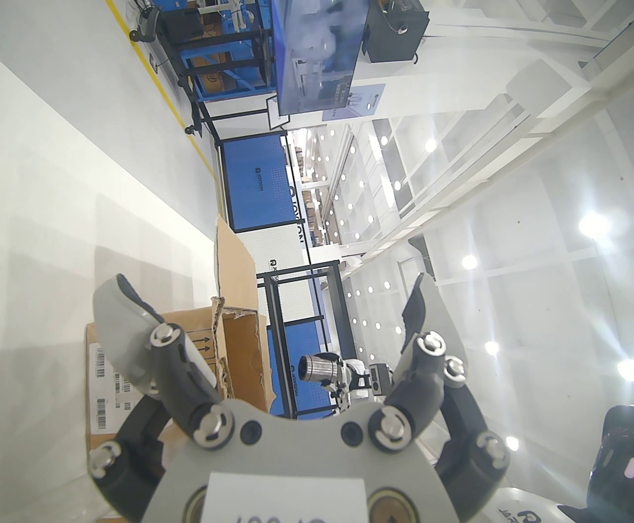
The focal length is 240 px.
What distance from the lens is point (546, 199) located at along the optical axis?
4.261m

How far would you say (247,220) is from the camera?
11.639 feet

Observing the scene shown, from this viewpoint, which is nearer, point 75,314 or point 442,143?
point 75,314

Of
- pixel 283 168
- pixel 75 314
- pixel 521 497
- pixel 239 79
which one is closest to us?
pixel 75 314

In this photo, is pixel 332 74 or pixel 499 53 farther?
pixel 499 53

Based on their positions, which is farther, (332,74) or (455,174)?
(455,174)

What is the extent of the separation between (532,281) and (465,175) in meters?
2.428

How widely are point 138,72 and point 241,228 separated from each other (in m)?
2.109

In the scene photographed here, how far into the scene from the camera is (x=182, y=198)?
214.7 centimetres

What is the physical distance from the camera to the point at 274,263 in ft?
11.297

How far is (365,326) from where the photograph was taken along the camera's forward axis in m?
6.300

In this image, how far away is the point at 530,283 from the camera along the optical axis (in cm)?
422.1

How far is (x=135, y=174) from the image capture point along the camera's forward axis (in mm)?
1483

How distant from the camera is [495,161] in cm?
464.2

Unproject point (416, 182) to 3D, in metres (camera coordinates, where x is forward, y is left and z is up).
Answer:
(5.119, -2.486, 1.828)

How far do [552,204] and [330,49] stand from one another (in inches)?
202.50

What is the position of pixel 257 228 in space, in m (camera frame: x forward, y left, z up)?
(3.528, 0.678, 0.555)

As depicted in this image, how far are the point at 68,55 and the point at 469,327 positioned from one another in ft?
21.388

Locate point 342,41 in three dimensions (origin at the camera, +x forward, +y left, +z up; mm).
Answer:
(2039, -360, 2037)

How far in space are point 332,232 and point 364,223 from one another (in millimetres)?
837

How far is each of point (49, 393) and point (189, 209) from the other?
234.7 cm

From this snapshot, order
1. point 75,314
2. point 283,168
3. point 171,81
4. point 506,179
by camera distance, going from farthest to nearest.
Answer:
point 506,179
point 283,168
point 171,81
point 75,314

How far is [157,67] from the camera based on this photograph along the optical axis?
1938 millimetres
